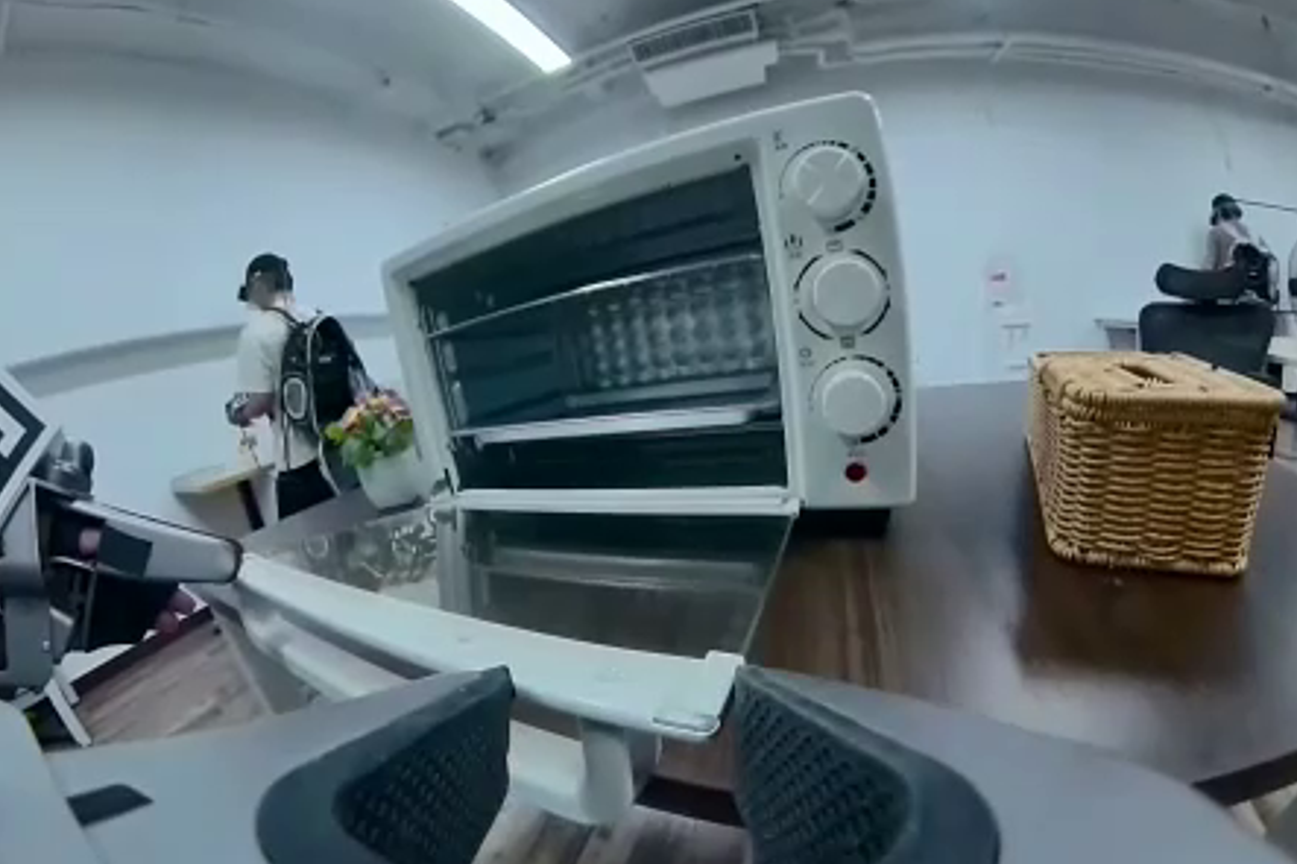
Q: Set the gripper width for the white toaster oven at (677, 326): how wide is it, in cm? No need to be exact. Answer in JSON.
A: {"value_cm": 25}
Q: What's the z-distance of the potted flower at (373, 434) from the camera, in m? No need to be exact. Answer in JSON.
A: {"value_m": 0.50}
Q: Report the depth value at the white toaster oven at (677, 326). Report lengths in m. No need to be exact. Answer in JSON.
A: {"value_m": 0.52}
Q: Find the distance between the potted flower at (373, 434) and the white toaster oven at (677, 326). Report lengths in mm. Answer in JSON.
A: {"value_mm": 393}
